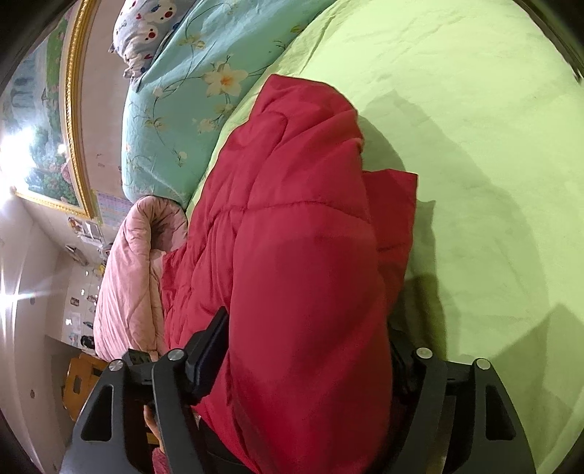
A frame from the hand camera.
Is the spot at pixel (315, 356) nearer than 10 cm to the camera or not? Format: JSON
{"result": true}
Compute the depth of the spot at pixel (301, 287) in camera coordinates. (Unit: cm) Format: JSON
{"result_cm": 7.3}
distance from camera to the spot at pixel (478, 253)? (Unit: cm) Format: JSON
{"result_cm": 8.5}
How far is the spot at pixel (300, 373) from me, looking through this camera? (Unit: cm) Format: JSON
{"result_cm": 6.5}
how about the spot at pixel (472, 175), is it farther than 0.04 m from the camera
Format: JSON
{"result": true}
